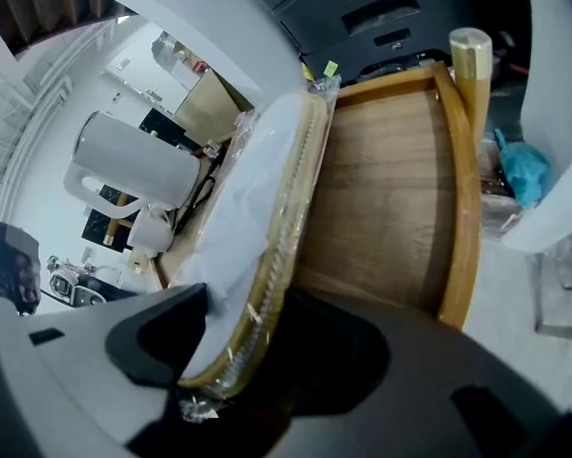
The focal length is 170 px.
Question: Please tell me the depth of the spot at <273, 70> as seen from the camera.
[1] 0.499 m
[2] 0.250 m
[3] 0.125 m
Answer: 1

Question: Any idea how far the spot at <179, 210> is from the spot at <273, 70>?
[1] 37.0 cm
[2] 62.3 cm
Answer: 2

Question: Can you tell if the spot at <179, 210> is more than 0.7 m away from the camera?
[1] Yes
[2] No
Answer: 2

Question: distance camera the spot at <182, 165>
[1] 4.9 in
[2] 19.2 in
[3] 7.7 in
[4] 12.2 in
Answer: 4

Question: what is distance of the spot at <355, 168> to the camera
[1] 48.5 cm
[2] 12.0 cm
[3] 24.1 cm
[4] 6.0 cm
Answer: 2

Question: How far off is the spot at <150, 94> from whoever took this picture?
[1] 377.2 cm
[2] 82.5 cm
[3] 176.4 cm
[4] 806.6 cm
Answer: 3

